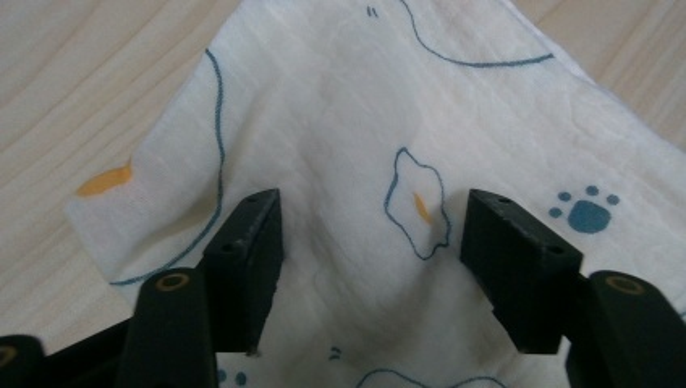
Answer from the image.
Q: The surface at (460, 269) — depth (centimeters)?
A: About 9.1 centimeters
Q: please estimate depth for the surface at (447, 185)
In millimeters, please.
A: About 94 millimeters
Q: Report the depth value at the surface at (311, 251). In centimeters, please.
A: About 9.2 centimeters
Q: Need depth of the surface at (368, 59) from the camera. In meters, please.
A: About 0.099 meters
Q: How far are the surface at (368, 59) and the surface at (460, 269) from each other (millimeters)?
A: About 63 millimeters
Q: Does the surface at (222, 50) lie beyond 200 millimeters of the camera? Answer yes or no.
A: No
